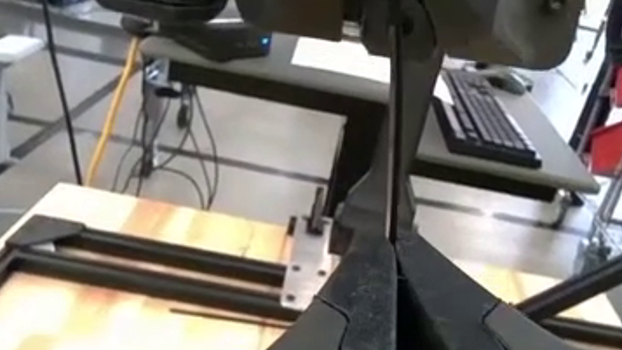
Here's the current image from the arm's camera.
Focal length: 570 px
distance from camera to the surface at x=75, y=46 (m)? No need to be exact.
Close to 3.48m.

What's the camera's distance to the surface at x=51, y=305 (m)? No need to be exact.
It's about 0.59m away.

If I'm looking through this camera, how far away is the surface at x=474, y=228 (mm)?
Approximately 2647mm.

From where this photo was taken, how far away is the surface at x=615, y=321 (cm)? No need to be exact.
I'd estimate 70cm.

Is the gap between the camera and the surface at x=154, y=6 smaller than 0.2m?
yes

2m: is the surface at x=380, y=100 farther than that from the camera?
no

